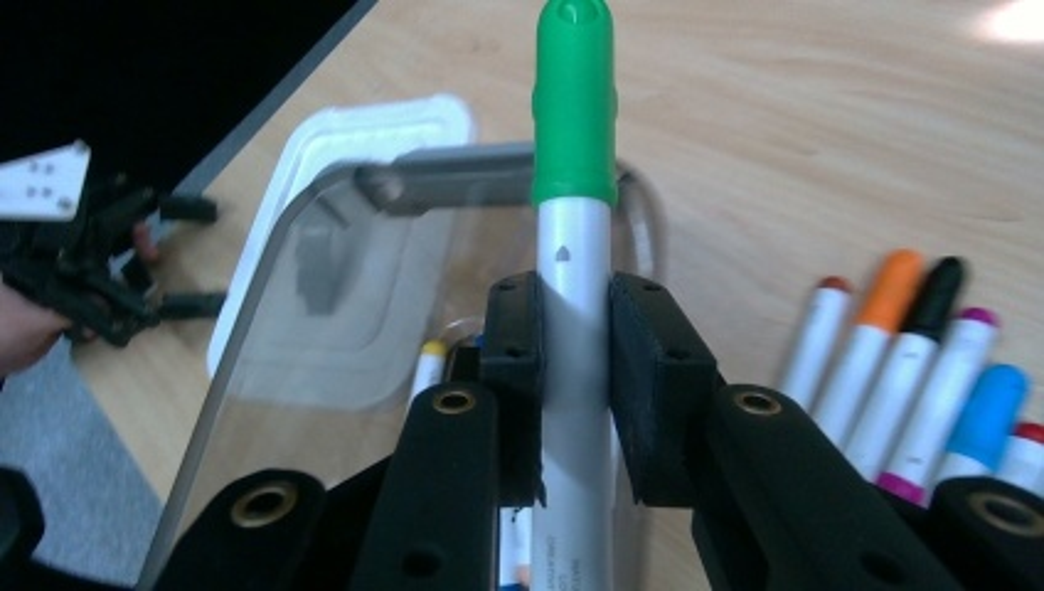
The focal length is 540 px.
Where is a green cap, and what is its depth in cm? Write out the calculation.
Location: (574, 92)
Endpoints: (533, 102), (614, 102)
Span in pixels = 614 - 533 = 81 px
Real span ~ 1.7 cm
Depth = focal length * real span / span in pixels = 540 * 1.7 / 81 = 11.3 cm
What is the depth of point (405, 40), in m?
0.470
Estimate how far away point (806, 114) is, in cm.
32.2
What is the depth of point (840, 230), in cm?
28.8
